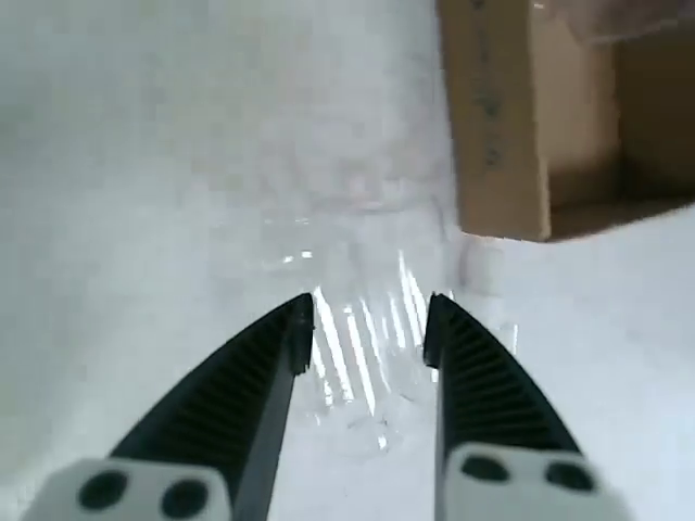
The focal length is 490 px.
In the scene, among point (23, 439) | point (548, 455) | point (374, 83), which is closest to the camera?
point (548, 455)

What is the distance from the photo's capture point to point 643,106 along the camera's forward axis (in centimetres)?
30.8

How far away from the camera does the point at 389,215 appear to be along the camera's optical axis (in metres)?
0.239

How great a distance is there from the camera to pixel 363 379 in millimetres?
238

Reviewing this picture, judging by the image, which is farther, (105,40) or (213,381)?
(105,40)

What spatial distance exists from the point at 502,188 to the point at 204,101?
141 millimetres

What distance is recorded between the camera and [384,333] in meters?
0.242

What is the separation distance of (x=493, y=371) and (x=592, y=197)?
0.819 ft

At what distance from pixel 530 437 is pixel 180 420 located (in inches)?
2.46

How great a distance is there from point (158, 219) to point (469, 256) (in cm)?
15.9

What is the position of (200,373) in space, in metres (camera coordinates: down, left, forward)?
(0.024, 0.033, 0.102)

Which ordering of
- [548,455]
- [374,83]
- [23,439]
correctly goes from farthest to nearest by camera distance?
[374,83], [23,439], [548,455]

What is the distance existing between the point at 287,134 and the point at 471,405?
151 mm

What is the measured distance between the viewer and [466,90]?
0.243 metres

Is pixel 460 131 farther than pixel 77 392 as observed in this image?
Yes

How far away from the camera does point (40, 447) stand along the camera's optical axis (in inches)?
6.77

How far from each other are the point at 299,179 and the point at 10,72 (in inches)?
4.21

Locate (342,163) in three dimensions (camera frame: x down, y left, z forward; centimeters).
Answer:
(-4.5, 0.7, 22.4)

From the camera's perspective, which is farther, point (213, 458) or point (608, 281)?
point (608, 281)

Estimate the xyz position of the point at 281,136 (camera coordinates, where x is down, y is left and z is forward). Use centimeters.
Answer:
(-5.3, 3.2, 20.9)

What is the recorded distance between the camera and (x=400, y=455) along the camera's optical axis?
0.827 ft

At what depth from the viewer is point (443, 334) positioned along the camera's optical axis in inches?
4.72

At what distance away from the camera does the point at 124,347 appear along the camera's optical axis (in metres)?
0.184
